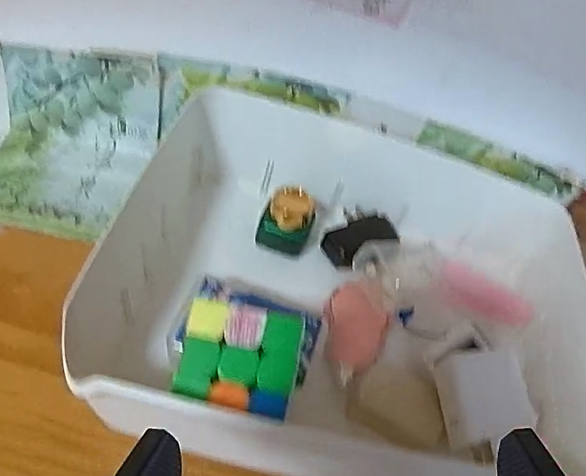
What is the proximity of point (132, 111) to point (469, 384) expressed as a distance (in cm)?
32.5

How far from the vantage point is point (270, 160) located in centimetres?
38.1

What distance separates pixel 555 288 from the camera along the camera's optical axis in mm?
329

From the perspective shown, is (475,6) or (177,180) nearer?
(475,6)

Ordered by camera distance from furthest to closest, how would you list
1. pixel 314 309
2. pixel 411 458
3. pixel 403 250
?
pixel 403 250 → pixel 314 309 → pixel 411 458

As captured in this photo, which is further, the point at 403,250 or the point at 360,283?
the point at 403,250

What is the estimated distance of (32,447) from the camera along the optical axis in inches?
9.14

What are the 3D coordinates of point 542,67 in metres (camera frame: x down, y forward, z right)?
(-0.130, 0.308, 0.177)

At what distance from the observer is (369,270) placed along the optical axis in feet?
1.21

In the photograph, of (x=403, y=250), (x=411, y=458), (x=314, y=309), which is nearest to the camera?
(x=411, y=458)

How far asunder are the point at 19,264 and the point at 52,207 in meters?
0.06

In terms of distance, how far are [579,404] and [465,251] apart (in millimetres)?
174

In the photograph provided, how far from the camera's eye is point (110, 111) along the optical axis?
380 millimetres

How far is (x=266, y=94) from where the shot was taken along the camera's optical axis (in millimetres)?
358

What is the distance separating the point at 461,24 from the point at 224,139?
0.20 metres

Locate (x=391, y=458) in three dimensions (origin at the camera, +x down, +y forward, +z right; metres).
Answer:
(0.096, 0.196, 0.043)

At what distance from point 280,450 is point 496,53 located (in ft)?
0.96

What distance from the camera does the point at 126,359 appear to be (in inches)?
10.94

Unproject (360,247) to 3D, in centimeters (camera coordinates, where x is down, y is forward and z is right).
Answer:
(0.6, 35.7, 4.9)

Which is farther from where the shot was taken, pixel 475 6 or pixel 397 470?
pixel 475 6

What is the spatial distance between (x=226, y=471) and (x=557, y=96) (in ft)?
1.13

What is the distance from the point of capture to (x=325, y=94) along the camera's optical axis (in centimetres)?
35.3

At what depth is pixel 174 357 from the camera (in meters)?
0.28
